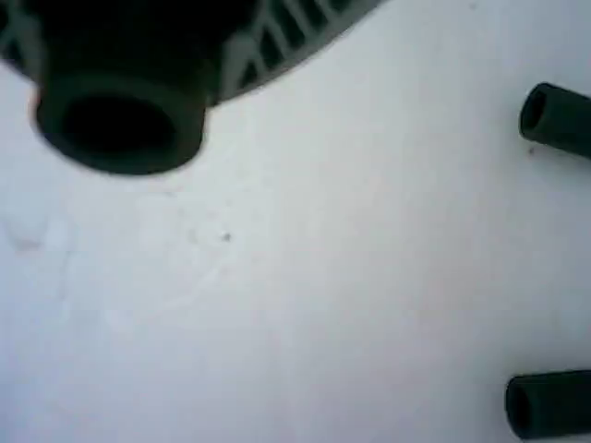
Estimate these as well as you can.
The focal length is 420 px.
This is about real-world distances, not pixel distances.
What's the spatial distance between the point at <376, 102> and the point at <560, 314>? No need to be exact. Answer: Around 0.17 m, point to point.
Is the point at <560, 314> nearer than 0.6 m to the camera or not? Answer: yes
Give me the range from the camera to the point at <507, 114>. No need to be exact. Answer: Depth: 0.26 m.
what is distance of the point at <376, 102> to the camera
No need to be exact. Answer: 0.26 m or so.
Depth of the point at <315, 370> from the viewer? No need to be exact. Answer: 0.28 m from the camera.
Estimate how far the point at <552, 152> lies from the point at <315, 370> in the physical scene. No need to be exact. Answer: That's roughly 0.20 m.
